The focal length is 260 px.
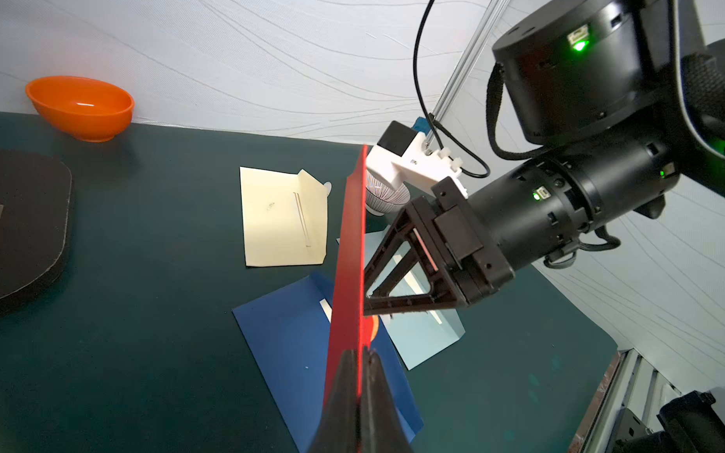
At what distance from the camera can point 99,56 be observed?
1.313ft

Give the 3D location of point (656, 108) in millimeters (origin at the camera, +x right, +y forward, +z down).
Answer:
(128, 113, -48)

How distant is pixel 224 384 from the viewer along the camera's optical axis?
0.257 metres

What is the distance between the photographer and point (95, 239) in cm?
30.1

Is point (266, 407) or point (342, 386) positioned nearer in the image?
point (342, 386)

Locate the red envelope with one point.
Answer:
[347,256]

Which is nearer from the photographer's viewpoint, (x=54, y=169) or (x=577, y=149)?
(x=577, y=149)

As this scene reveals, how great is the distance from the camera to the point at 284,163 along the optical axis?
0.556m

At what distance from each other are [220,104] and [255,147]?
10.0cm

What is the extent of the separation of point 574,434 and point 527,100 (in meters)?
0.454

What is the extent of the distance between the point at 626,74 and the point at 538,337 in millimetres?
495

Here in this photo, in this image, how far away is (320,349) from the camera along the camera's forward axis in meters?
0.315

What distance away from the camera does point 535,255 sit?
0.156 meters

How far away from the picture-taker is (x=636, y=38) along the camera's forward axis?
0.338 feet

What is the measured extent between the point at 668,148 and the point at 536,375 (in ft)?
1.345

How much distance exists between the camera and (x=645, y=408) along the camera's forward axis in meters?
0.458

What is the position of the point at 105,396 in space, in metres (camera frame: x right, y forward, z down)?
(-0.212, 0.220, 0.132)

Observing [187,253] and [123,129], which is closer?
[187,253]
